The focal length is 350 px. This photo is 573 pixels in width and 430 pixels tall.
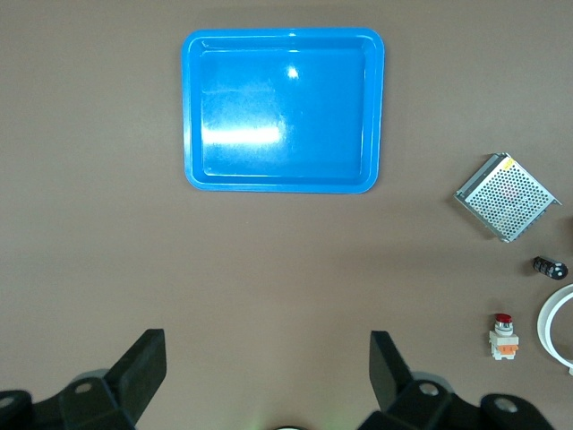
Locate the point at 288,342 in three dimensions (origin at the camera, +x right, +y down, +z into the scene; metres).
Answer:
(-0.001, 0.242, 0.678)

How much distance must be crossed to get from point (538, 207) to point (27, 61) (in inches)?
36.22

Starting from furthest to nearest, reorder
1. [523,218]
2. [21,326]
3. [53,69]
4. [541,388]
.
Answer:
[21,326] → [541,388] → [53,69] → [523,218]

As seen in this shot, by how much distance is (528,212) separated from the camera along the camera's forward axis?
56.6 cm

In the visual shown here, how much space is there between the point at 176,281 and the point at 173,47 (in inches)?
16.76

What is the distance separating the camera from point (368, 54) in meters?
0.57

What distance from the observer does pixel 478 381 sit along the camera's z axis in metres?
0.67

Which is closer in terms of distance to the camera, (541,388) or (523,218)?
(523,218)

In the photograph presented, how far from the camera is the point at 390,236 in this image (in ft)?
2.06

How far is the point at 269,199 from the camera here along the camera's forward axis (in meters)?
0.63

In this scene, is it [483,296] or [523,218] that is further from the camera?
[483,296]

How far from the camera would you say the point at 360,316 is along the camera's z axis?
659mm

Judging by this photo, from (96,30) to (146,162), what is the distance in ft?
0.79

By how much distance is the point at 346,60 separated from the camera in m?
0.58

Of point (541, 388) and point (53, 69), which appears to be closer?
point (53, 69)

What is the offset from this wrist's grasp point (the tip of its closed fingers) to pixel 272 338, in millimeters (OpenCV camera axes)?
(-22, 171, 514)

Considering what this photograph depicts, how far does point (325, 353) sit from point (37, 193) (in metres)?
0.64

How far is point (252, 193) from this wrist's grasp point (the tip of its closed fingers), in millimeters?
485

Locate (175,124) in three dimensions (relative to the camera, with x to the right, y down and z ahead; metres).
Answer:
(-0.205, -0.170, 0.622)

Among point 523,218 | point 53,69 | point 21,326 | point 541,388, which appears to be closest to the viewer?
point 523,218

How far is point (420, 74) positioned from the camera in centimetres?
58.0

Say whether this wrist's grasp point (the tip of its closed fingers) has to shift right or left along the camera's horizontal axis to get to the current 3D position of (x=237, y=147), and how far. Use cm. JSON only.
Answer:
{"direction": "left", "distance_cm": 8.2}

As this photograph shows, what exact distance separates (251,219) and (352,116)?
0.26 m

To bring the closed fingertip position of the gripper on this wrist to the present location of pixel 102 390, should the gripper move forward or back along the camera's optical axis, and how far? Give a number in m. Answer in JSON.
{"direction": "back", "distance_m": 0.061}

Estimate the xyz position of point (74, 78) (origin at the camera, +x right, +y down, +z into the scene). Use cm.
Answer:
(-38.7, -25.3, 61.9)

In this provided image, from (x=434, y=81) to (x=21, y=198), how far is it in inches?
31.10

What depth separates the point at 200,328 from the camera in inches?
26.97
